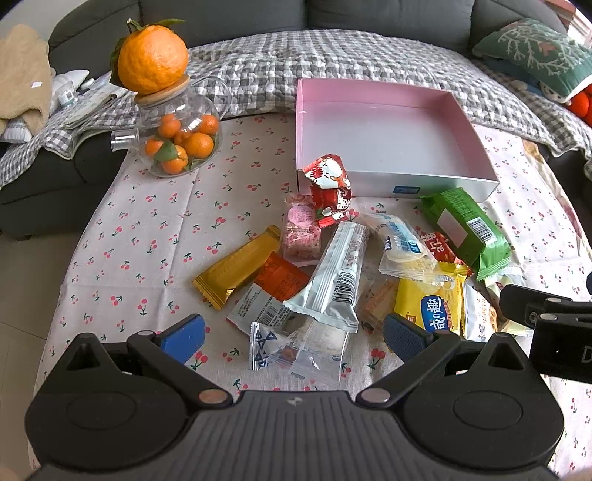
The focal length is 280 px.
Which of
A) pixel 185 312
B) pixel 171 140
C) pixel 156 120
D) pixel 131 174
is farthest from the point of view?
pixel 131 174

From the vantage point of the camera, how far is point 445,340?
83mm

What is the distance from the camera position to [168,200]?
0.338m

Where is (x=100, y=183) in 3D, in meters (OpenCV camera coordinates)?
(-0.458, -0.161, 0.522)

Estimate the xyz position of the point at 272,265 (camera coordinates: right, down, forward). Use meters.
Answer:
(-0.018, 0.013, 0.248)

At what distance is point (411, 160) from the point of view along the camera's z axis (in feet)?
1.082

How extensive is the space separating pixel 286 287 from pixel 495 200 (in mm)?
308

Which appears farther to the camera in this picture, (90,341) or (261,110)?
(261,110)

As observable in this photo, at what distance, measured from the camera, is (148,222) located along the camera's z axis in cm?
31.9

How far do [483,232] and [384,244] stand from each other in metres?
0.106

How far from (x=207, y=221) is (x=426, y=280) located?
9.46 inches

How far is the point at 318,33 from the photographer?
24.08 inches

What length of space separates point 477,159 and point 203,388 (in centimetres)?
39.6

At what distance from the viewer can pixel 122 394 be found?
2.08 inches

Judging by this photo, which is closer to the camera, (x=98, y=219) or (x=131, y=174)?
(x=98, y=219)

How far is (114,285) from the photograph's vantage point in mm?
268

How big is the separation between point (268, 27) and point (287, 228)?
0.787 meters

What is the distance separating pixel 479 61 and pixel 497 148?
58.0 centimetres

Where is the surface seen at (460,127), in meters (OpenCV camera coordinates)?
(0.252, -0.187, 0.328)

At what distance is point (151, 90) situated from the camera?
0.902 ft

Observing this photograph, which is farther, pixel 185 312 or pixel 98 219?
pixel 98 219

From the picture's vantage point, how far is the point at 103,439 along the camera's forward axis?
3.7 centimetres

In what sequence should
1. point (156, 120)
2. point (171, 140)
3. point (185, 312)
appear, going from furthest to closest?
point (171, 140), point (156, 120), point (185, 312)
